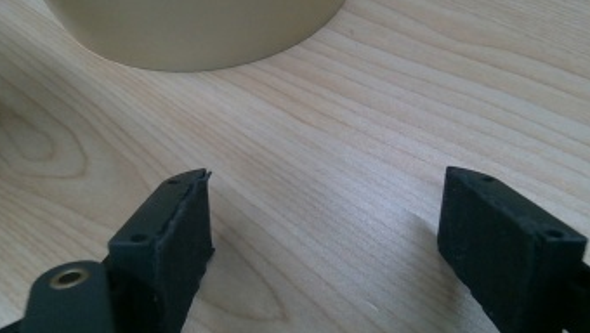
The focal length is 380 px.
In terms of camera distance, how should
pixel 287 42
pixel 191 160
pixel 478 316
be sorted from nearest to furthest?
pixel 478 316 < pixel 191 160 < pixel 287 42

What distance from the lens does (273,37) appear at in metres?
0.136

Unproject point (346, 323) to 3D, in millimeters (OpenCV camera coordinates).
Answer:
(13, 40, 95)

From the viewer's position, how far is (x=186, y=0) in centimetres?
11.3

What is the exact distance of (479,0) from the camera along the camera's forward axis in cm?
16.0

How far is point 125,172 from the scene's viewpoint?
11.8 cm

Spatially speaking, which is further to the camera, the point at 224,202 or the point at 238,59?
the point at 238,59

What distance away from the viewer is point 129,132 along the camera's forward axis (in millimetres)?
125

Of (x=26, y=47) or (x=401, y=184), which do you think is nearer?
(x=401, y=184)

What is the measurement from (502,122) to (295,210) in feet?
0.252

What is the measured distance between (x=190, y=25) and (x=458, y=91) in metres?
0.095

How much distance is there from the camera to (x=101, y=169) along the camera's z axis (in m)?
0.118

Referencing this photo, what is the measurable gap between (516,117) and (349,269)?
0.080m

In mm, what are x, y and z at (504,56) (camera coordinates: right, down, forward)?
(79, -42, 143)

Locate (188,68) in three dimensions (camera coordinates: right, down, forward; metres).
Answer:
(-0.039, -0.036, 0.137)

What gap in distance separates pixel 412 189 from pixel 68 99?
121mm

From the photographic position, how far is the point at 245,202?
0.112 metres

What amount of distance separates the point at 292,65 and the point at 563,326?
0.111 metres

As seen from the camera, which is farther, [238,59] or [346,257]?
[238,59]

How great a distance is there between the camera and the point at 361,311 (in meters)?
0.097

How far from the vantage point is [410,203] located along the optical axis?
11.2 centimetres

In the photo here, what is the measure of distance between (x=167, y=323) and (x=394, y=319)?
0.059 meters

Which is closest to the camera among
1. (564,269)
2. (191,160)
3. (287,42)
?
(564,269)
